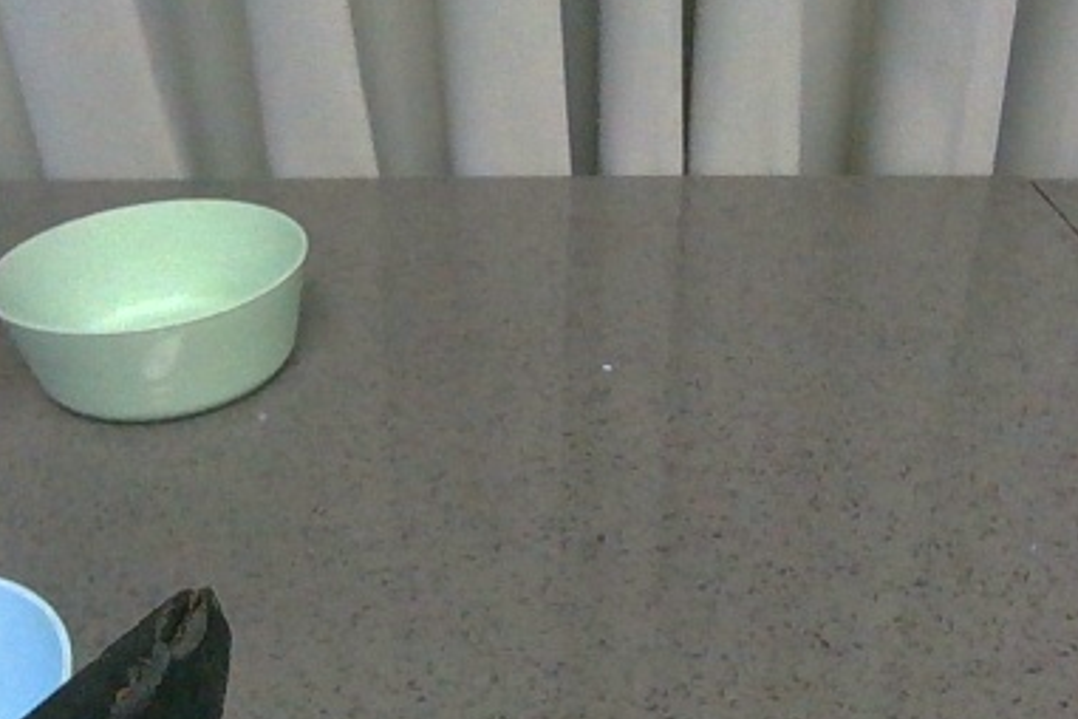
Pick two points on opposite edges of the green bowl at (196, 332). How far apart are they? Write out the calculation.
Real size ≈ 9.8 cm
Edge pixels: (12, 331), (297, 291)
Apparent size = √((297 − 12)² + (331 − 291)²) = 288 px
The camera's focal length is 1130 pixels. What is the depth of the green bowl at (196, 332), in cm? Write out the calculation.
Depth = focal length × real size / apparent size = 1130 × 9.8 / 288 = 38.5 cm
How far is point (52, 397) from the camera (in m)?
0.41
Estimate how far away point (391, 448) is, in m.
0.40
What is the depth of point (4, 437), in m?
0.40
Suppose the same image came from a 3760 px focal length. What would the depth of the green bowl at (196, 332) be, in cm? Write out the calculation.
Depth = focal length × real size / apparent size = 3760 × 9.8 / 288 = 127.9 cm
